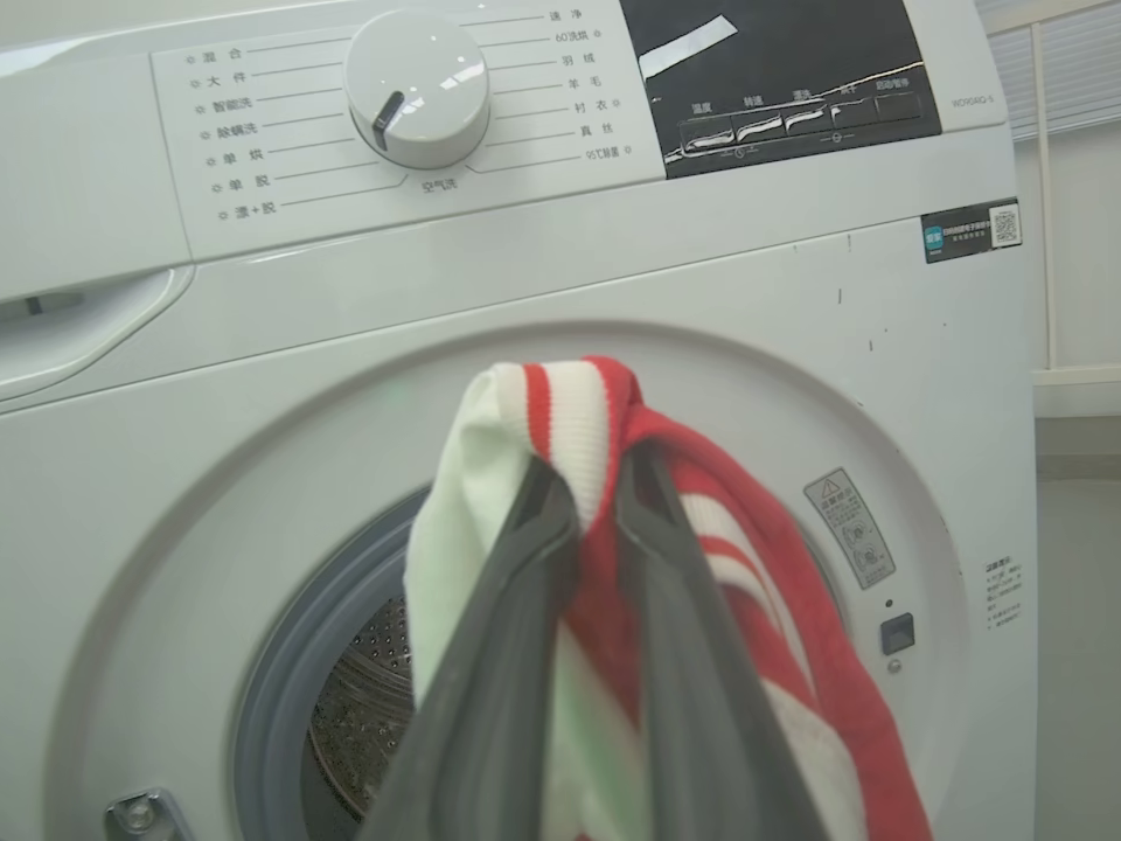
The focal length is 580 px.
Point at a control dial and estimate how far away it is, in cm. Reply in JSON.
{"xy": [417, 89], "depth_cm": 21.6}
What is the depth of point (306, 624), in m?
0.269
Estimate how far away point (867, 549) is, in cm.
34.1
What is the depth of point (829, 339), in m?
0.288
